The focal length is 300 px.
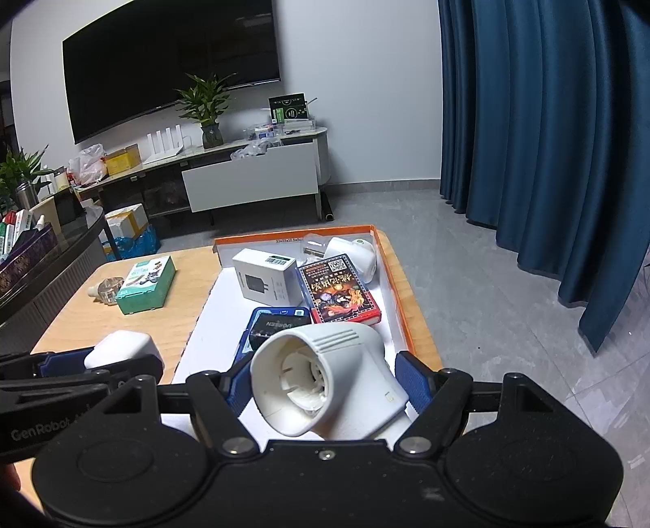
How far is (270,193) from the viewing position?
1.270m

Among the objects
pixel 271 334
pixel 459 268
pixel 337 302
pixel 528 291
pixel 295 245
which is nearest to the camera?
pixel 271 334

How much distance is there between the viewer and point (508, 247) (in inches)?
44.52

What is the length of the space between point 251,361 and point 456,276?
1.029 metres

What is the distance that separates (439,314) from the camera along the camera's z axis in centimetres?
86.8

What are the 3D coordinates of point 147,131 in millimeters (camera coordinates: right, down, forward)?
(-1058, -911, 1402)

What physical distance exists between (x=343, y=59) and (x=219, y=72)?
0.664m

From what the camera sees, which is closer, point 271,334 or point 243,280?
point 271,334

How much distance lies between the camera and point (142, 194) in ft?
4.287

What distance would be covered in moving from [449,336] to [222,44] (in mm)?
1700

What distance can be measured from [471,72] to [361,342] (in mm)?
1524

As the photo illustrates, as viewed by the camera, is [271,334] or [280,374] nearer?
[280,374]

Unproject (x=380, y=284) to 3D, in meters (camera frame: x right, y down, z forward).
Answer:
(0.062, -0.001, 0.344)

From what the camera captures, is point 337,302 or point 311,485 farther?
point 337,302

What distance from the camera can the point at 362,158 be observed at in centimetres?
164.3

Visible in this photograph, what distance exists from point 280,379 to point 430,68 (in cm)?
181.2

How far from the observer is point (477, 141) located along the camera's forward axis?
1.134m

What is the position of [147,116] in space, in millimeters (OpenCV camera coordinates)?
(-1048, -989, 1353)

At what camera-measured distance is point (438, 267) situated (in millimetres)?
1071

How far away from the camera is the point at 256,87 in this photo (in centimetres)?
136.8

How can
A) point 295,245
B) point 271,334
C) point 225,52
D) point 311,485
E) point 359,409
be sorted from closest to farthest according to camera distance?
point 311,485, point 359,409, point 271,334, point 295,245, point 225,52

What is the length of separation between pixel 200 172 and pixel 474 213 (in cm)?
126.7

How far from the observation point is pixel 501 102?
3.126ft
